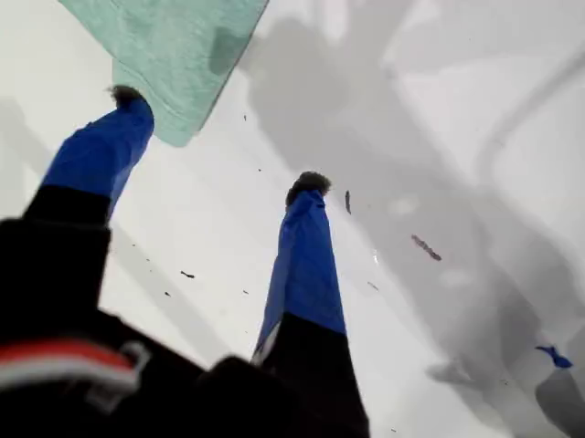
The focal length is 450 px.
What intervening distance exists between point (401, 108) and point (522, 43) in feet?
0.142

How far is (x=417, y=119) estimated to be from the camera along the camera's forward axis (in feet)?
0.552

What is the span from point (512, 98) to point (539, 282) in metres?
0.075

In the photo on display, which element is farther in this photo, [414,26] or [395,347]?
[395,347]

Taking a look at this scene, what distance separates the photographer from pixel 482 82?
5.97 inches

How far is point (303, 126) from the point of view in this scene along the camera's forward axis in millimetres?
192

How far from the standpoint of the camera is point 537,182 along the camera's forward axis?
0.159 metres

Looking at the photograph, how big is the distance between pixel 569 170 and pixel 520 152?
1.6cm

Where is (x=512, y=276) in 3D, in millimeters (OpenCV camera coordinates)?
(89, 23, 181)

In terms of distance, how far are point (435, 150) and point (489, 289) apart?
65mm

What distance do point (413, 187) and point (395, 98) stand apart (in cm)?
3.7

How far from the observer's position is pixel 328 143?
0.190 metres

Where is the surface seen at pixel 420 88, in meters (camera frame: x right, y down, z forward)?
(0.047, -0.047, 0.162)

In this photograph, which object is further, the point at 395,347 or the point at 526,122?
the point at 395,347

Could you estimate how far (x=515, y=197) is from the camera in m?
0.165

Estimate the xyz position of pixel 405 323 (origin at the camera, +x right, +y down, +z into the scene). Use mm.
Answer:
(55, 50, 214)

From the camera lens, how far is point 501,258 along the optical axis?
179 mm

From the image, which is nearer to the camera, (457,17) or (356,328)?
(457,17)

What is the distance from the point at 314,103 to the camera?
0.605 feet

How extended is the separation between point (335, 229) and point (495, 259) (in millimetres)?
68

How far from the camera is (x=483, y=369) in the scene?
0.208 metres
